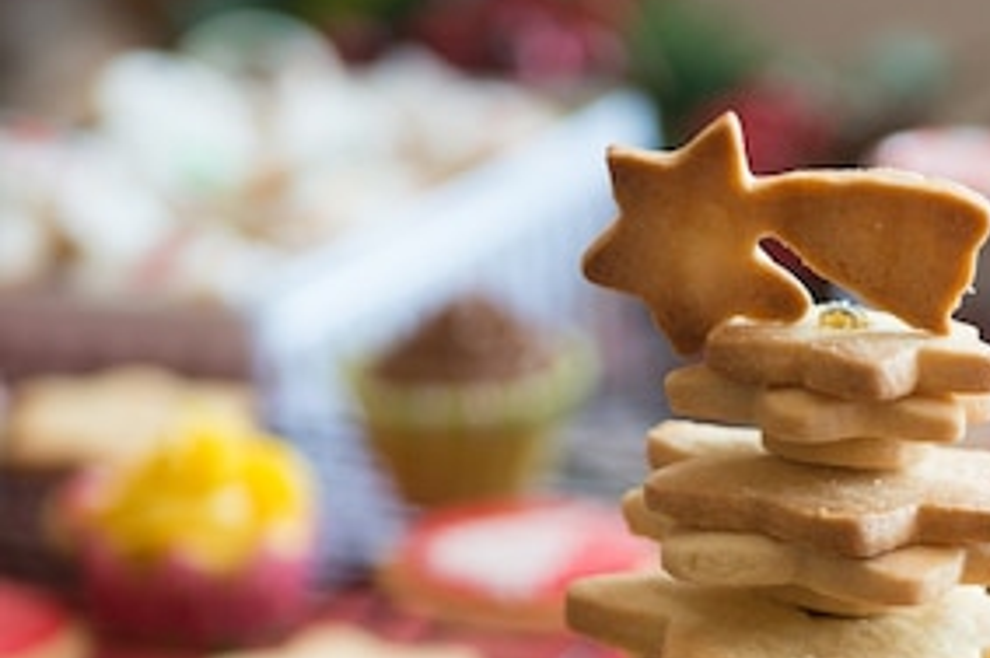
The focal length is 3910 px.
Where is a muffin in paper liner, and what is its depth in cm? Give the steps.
Location: (470, 404)
Opposite edges: (372, 446), (592, 355)
Apparent size = √((592 − 372)² + (446 − 355)²) = 238 px
True size ≈ 6.8 cm
Depth = focal length × true size / apparent size = 3910 × 6.8 / 238 = 111.7 cm
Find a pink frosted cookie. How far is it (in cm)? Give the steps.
Location: (508, 558)
Opposite edges: (383, 579), (648, 540)
Apparent size = √((648 − 383)² + (579 − 540)²) = 268 px
True size ≈ 7.2 cm
Depth = focal length × true size / apparent size = 3910 × 7.2 / 268 = 105.0 cm
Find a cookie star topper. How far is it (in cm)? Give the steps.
Location: (799, 211)
Opposite edges: (603, 232), (981, 246)
Apparent size = √((981 − 603)² + (246 − 232)²) = 378 px
True size ≈ 6.9 cm
Depth = focal length × true size / apparent size = 3910 × 6.9 / 378 = 71.4 cm
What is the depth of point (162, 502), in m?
1.04
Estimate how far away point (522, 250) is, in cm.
132.3
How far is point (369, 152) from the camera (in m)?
1.34
